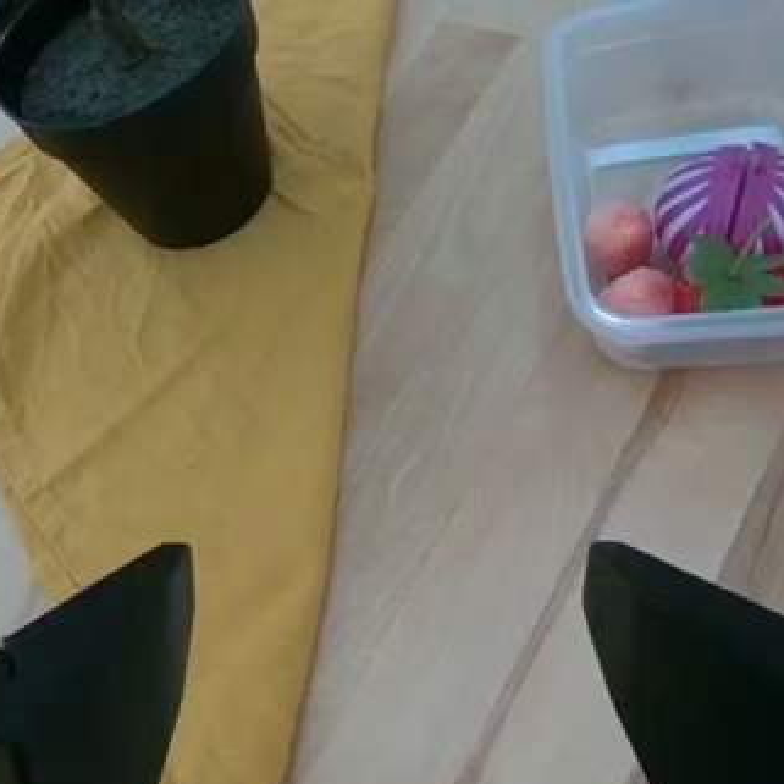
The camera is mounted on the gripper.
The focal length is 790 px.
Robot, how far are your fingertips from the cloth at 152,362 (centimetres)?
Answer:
Close to 28.5 cm.
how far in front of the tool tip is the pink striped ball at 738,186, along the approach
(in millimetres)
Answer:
Estimated 210 mm.
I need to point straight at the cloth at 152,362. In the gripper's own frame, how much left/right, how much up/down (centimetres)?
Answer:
To center the cloth at 152,362 on the tool axis, the gripper moves 9.2 cm left and 3.5 cm down.
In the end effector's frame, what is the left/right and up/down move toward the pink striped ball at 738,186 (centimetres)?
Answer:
Move the gripper 14.2 cm right and 4.7 cm up.
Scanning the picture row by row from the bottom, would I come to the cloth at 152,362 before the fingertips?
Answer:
No.
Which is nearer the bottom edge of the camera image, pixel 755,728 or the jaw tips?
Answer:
Pixel 755,728 is closer to the bottom edge than the jaw tips.
